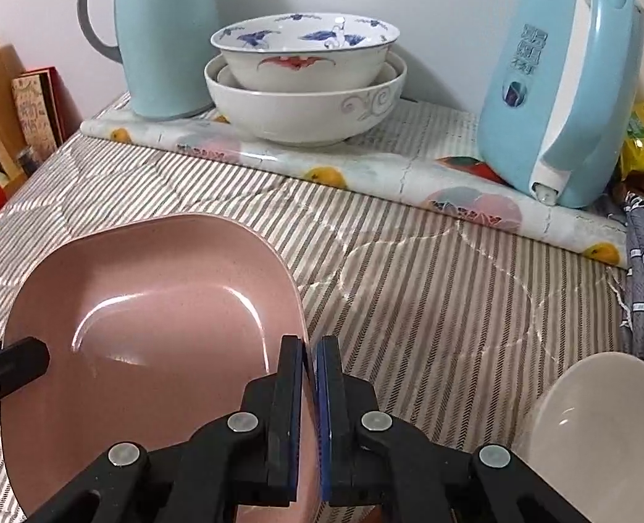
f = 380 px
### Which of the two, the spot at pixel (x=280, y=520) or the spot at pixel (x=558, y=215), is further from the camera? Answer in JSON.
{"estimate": "spot at pixel (x=558, y=215)"}

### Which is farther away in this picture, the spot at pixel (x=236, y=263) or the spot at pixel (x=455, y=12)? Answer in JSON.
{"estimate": "spot at pixel (x=455, y=12)"}

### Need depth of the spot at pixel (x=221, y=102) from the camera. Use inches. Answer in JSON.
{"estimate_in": 12.0}

